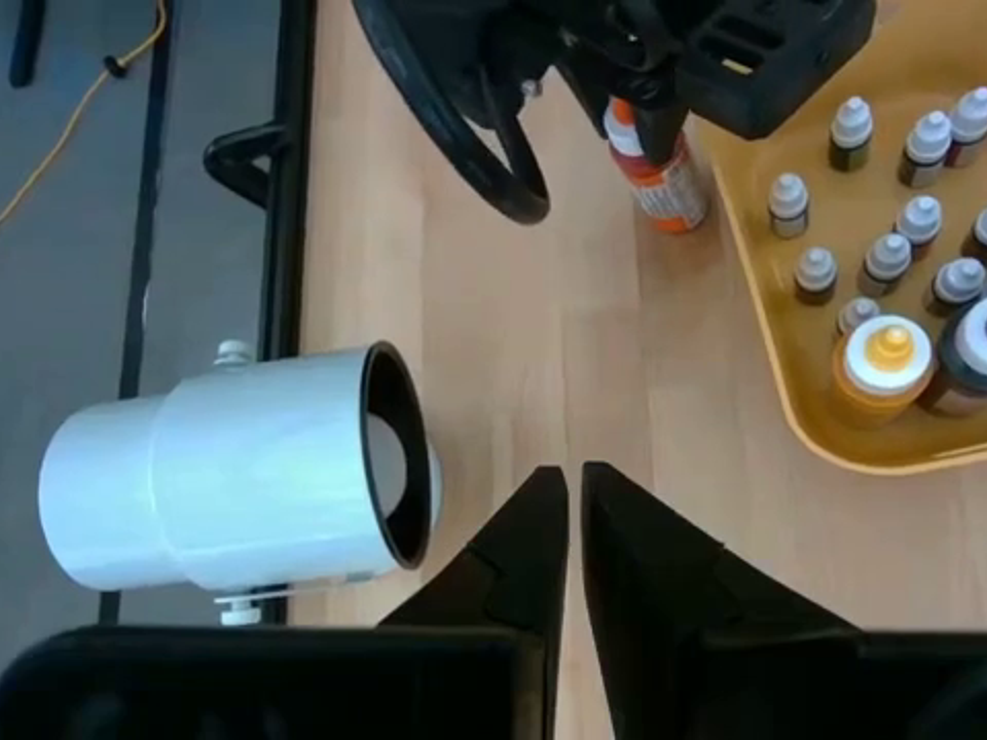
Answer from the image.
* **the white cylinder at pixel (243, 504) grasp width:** 10 centimeters.
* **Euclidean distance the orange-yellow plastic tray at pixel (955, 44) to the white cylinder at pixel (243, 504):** 38 centimeters.
